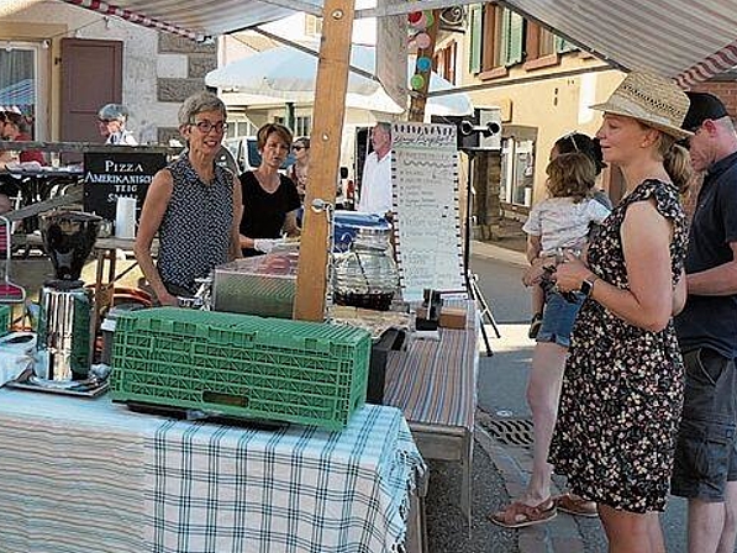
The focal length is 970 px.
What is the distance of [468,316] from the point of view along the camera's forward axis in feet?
13.6

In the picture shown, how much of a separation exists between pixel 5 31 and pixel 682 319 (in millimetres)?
8601

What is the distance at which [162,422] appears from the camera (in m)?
2.02

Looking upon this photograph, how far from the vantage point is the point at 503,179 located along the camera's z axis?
23.0 m

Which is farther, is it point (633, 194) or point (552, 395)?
point (552, 395)

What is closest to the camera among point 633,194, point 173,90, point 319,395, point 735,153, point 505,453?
point 319,395

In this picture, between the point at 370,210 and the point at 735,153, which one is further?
the point at 370,210

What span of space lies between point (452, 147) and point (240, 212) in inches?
40.8

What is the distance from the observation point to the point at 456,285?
417 cm

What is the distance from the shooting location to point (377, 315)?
119 inches

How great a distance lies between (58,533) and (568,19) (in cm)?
423

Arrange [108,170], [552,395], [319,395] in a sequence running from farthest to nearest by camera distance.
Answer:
[108,170]
[552,395]
[319,395]

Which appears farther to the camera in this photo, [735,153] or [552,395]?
[552,395]

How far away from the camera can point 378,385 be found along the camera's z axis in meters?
2.33

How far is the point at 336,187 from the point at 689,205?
12484mm

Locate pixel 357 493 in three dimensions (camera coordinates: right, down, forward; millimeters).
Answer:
(-22, 433, 1946)

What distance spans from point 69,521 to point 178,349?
444 millimetres

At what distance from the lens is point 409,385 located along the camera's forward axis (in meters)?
2.77

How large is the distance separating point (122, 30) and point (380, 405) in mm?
8464

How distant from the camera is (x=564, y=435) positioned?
2868 mm

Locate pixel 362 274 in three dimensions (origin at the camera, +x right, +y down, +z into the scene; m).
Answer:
(-0.02, -0.01, 3.23)

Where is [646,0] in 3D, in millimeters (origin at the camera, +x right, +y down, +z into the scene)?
(1237, -1229, 4326)

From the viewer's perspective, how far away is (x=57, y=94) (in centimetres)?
1026
